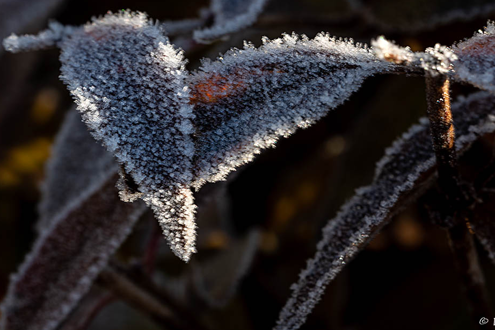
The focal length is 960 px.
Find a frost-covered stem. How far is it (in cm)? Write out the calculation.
Pixel: (442, 136)
Opposite edges: (435, 75), (451, 202)
Size in pixels = √((451 − 435)² + (202 − 75)²) = 128 px
Real size ≈ 2.0 cm
Distance = focal length × real size / size in pixels = 960 × 2.0 / 128 = 15.0 cm
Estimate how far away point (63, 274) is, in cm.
18.1
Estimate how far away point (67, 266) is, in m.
0.181
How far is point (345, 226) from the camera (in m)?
0.163
